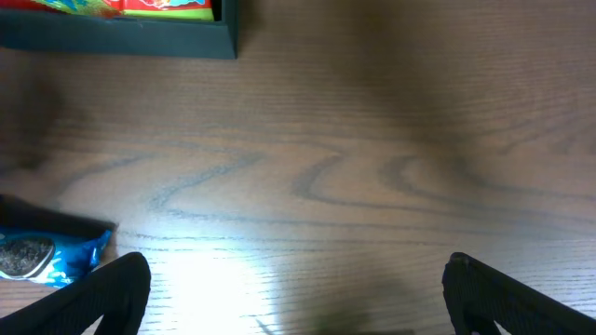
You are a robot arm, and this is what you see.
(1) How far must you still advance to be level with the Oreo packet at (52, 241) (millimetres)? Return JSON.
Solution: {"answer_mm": 125}
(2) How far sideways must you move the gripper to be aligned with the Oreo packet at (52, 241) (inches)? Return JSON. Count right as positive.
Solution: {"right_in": -7.9}
